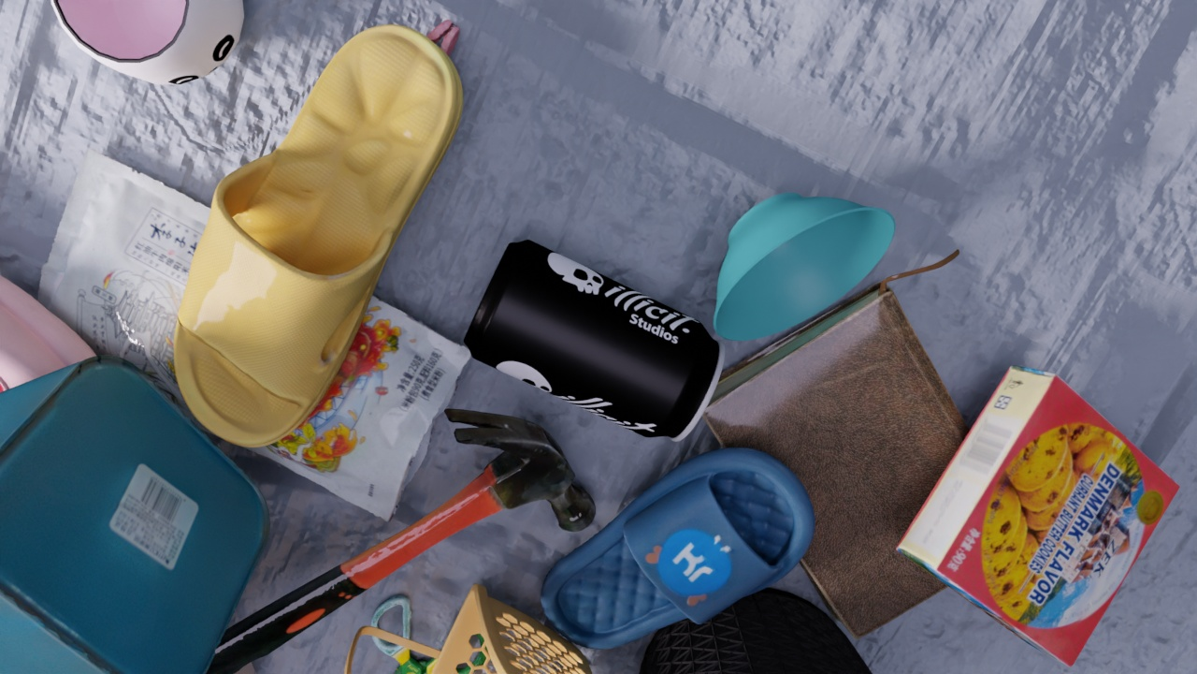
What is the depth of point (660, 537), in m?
0.539
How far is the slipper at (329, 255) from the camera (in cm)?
48.2
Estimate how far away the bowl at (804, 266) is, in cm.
52.1
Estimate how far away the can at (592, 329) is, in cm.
53.0
